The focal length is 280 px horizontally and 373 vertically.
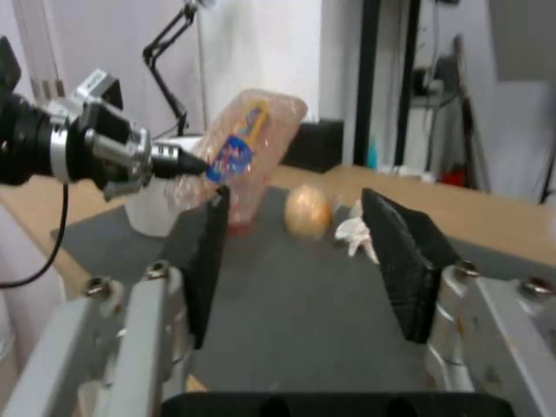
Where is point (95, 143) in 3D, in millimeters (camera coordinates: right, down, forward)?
(-184, -47, 280)

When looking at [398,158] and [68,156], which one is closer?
[68,156]

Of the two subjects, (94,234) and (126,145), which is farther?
(94,234)

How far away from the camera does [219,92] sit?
117.2 cm

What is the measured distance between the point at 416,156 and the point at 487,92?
45.99 inches

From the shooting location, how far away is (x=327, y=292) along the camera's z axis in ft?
1.205

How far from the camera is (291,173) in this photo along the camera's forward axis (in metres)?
0.804

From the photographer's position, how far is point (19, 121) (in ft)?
0.873

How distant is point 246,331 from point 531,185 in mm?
2978

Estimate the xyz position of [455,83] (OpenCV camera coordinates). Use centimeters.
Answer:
(134.6, -70.0, 215.2)

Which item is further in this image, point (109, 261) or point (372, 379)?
point (109, 261)

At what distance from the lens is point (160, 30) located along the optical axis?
1076 millimetres

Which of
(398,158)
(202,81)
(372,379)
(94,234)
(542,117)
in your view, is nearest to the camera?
(372,379)

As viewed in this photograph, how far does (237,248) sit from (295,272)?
0.351 feet

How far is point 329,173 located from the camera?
79.6cm

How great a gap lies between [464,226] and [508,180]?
2564 millimetres

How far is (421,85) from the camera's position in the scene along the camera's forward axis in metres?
1.805

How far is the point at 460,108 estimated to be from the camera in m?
2.396

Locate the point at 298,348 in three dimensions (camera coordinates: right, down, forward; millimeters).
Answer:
(20, 113, 296)

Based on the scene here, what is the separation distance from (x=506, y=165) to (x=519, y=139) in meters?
0.181

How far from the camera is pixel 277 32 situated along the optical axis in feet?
3.147

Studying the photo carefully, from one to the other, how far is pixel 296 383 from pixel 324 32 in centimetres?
83.8

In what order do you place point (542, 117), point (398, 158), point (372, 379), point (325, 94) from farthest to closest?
point (542, 117)
point (398, 158)
point (325, 94)
point (372, 379)
